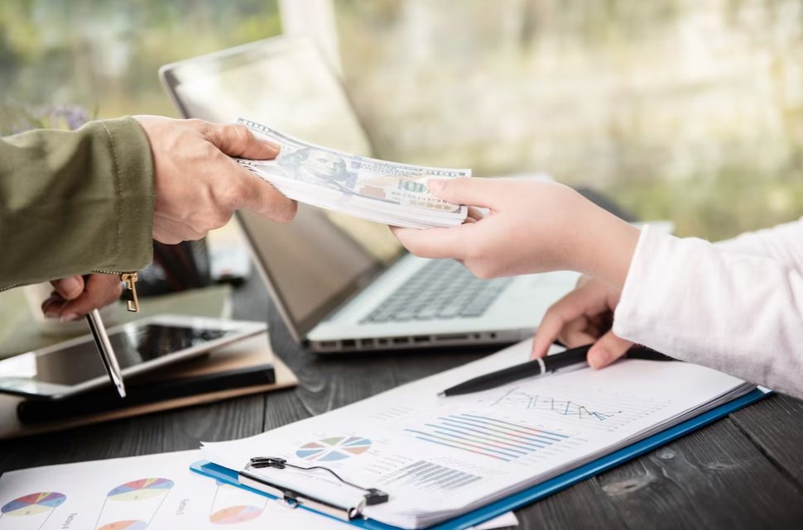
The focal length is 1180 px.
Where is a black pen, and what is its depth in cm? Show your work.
Location: (542, 369)
Opposite edges: (439, 393), (673, 359)
Span in pixels = sqrt((673 - 439)^2 + (393 - 359)^2) = 236 px
True span ≈ 13.6 cm
Distance from the camera = focal length * true span / span in pixels = 1180 * 13.6 / 236 = 68.0 cm
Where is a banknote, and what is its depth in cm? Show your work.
Location: (355, 183)
Opposite edges: (238, 159), (466, 212)
Span in pixels = sqrt((466 - 238)^2 + (212 - 159)^2) = 234 px
True span ≈ 12.6 cm
Distance from the camera = focal length * true span / span in pixels = 1180 * 12.6 / 234 = 63.5 cm
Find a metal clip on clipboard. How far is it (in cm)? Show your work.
Location: (306, 498)
Opposite edges: (240, 472), (386, 502)
Span in pixels = sqrt((386 - 240)^2 + (502 - 472)^2) = 149 px
True span ≈ 7.1 cm
Distance from the camera = focal length * true span / span in pixels = 1180 * 7.1 / 149 = 56.2 cm
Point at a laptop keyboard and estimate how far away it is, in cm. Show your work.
Location: (439, 294)
Opposite edges: (361, 321), (512, 279)
Span in pixels = sqrt((512 - 361)^2 + (321 - 279)^2) = 157 px
True span ≈ 11.2 cm
Distance from the camera = focal length * true span / span in pixels = 1180 * 11.2 / 157 = 84.2 cm
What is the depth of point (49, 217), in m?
0.577
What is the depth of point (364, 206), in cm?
61.7
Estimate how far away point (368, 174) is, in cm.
64.5
